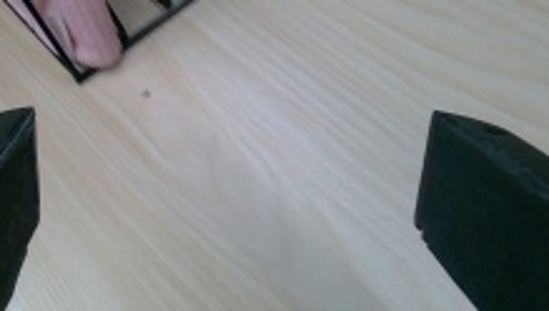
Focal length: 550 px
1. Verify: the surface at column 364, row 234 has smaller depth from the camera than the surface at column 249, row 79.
yes
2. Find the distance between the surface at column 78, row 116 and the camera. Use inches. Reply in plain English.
Close to 10.2 in.
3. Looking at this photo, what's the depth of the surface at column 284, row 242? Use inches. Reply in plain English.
Roughly 8.8 in from the viewpoint.
